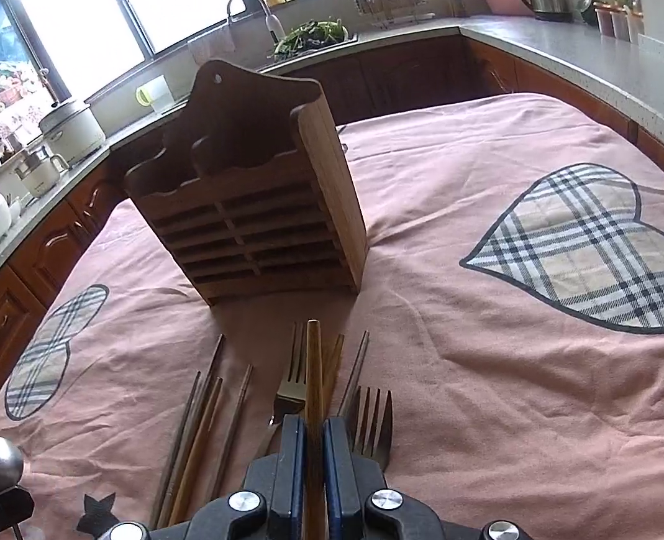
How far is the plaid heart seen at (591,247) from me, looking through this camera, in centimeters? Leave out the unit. 23.5
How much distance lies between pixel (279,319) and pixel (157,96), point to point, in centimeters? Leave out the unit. 171.6
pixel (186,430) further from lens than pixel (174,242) No.
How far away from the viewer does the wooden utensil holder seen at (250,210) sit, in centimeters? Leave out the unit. 24.9
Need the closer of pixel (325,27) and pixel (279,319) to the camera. pixel (279,319)
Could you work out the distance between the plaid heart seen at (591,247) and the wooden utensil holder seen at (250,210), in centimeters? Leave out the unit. 24.5
